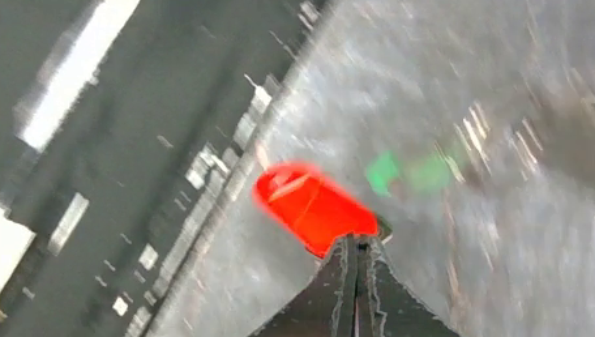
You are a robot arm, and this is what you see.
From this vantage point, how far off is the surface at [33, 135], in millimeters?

about 204 millimeters

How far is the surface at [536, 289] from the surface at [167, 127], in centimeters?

about 17.4 centimeters

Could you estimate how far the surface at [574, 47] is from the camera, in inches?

about 10.0 inches

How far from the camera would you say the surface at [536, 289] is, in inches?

about 9.7 inches

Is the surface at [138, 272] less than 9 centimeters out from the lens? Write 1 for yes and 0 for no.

0

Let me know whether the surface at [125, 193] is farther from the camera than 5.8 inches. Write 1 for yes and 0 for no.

1

